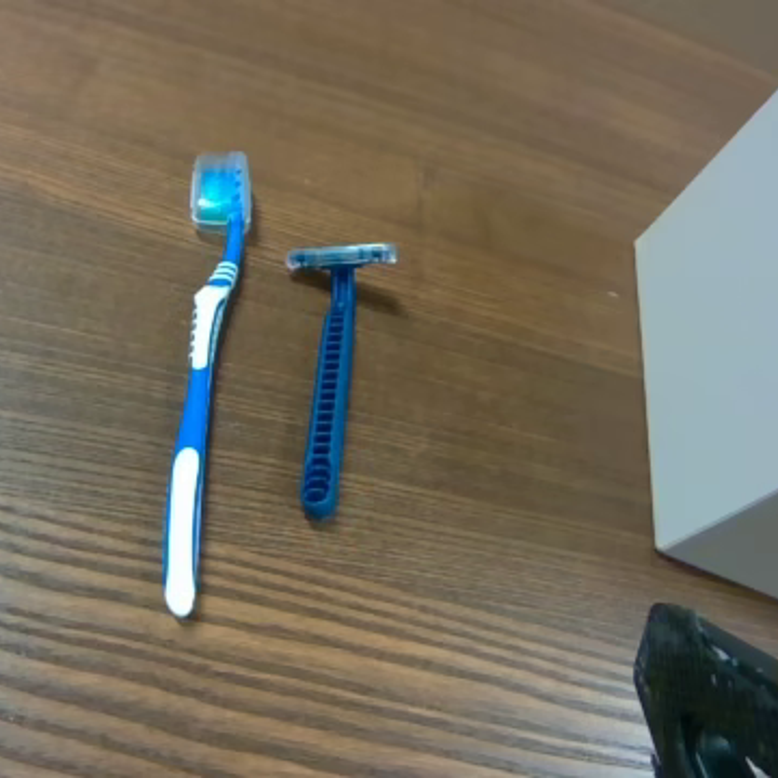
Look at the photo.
Side offset from my fingertips to the blue-and-white toothbrush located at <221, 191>?
=> left 3.4 centimeters
The blue disposable razor located at <340, 260> within 30 centimeters of the fingers' ends?
=> yes
What forward advance puts the fingertips level with the blue-and-white toothbrush?
=> 21.7 centimeters
